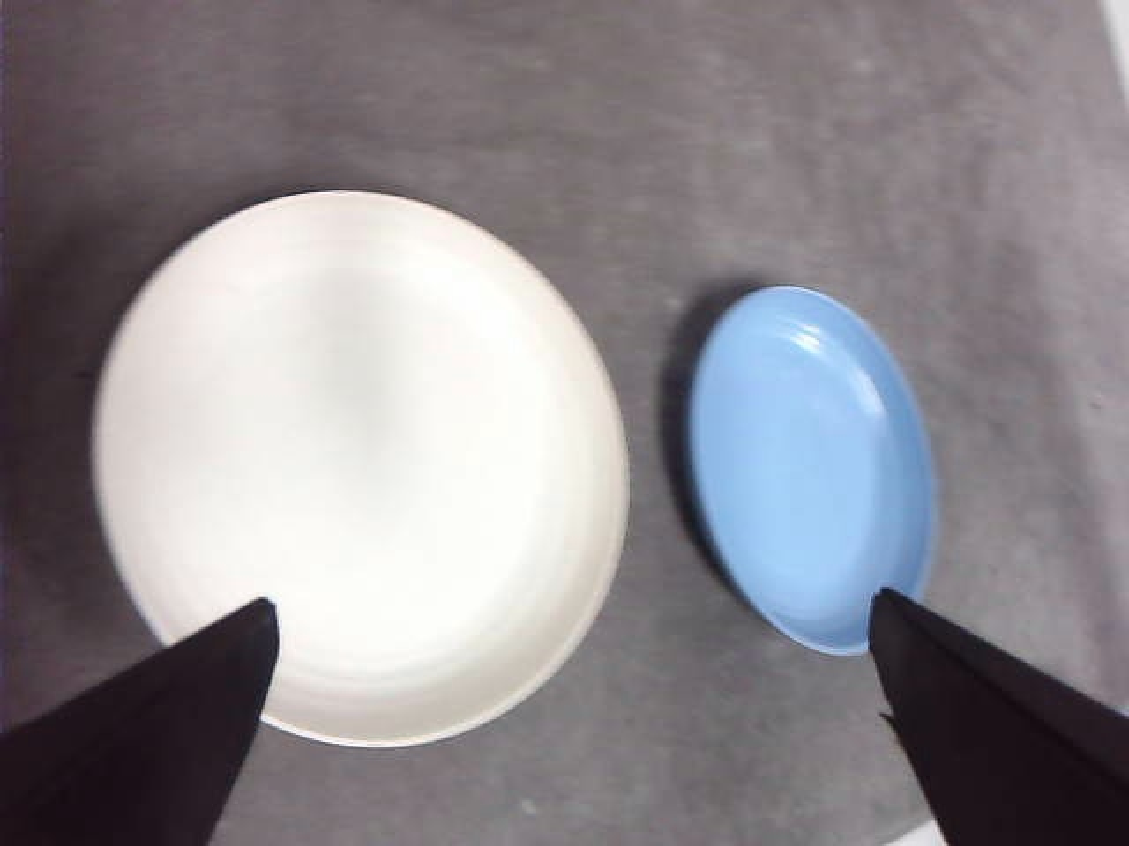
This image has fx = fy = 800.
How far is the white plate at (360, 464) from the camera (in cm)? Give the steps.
Real size: about 20.8 cm
Edges: (141, 293), (583, 636)
Size in pixels = sqrt((583 - 141)^2 + (636 - 293)^2) = 559 px
Depth = focal length * real size / size in pixels = 800 * 20.8 / 559 = 29.8 cm
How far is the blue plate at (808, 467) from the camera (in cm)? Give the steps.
Real size: about 19.8 cm
Edges: (784, 286), (837, 655)
Size in pixels = sqrt((837 - 784)^2 + (655 - 286)^2) = 373 px
Depth = focal length * real size / size in pixels = 800 * 19.8 / 373 = 42.5 cm
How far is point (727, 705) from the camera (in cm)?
39.7
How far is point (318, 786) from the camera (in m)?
0.282
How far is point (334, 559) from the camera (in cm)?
29.8
